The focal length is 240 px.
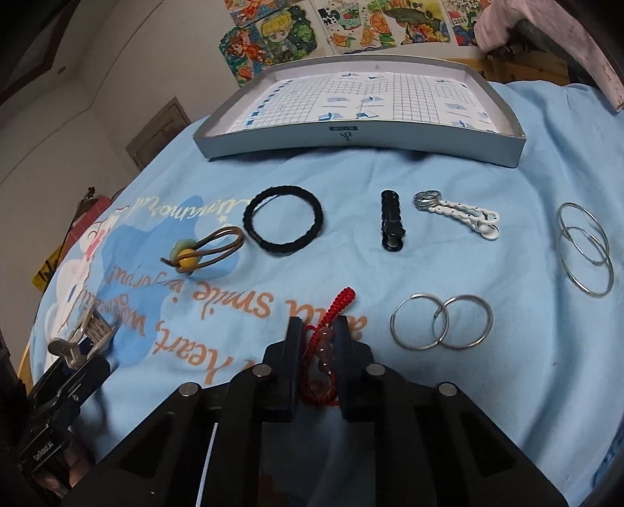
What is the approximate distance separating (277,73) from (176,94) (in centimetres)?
132.1

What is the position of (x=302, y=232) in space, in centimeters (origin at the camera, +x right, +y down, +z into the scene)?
(-0.8, -2.0, 15.9)

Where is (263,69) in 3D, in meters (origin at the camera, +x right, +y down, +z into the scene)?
(-0.252, -0.969, 0.891)

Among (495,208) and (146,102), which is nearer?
(495,208)

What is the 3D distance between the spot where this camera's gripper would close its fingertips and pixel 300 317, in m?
0.016

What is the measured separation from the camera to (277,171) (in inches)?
8.41

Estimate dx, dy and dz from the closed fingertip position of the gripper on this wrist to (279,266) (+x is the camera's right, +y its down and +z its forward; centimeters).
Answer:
(-2.2, -3.4, 1.6)

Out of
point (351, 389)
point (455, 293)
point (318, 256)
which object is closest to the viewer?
point (351, 389)

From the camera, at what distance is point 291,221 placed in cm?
16.7

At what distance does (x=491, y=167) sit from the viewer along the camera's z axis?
0.490 ft

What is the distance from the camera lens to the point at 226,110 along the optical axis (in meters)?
0.273

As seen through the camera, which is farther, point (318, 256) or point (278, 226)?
point (278, 226)

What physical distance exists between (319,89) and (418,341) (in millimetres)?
334

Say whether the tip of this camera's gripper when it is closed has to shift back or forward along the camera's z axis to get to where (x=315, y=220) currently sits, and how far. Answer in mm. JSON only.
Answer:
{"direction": "forward", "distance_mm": 28}

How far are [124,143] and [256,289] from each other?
2.400m

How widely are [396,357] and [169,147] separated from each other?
1.631ft

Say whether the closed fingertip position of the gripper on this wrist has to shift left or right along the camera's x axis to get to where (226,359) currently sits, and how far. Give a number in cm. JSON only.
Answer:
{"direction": "left", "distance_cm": 4.6}

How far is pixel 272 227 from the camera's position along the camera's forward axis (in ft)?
0.554

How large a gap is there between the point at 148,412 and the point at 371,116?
1.033ft

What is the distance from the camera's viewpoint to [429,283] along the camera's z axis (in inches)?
4.14

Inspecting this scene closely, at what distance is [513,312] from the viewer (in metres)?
0.073

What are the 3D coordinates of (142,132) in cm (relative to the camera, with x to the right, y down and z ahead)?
(-136.3, -104.3, 133.3)

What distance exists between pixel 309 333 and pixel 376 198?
110 millimetres

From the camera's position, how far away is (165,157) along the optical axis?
1.088ft

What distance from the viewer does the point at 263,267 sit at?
0.150 m

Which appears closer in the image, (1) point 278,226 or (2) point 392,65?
(1) point 278,226

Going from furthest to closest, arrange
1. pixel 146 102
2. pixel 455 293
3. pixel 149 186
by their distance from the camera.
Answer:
pixel 146 102
pixel 149 186
pixel 455 293
